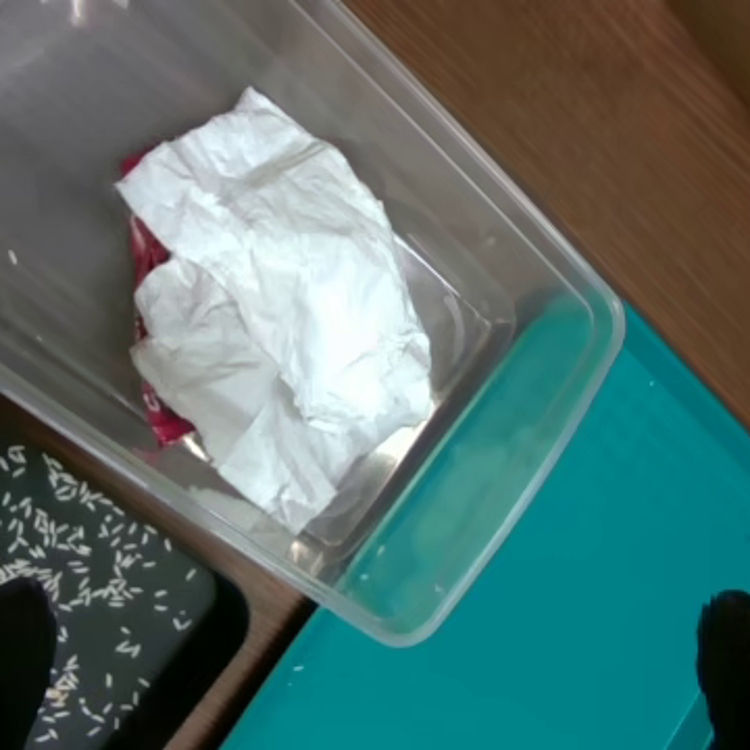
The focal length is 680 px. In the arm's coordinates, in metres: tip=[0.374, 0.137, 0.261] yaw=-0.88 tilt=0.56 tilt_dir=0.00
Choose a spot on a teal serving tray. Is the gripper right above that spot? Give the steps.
Teal serving tray: at (665, 521)
Spot straight below the gripper: (194, 434)
Gap right in the image: about 0.315 m
Gap up in the image: about -0.075 m
Image right, in the arm's axes = (cos(yaw), sin(yaw)) = (cos(-0.88), sin(-0.88)) = (0.637, -0.771)
Image up, in the arm's axes = (-sin(yaw), cos(yaw)) = (0.771, 0.637)
Move = gap right * image right + gap up * image up = 0.315 * (0.637, -0.771) + (-0.075) * (0.771, 0.637) = (0.143, -0.291) m
Goal = tip + move = (0.374, 0.137) + (0.143, -0.291) = (0.517, -0.154) m
Length of the move = sqrt(0.143^2 + (-0.291)^2) = 0.324 m
Lined up (within 0.02 m)? 0.324 >= 0.02, so no
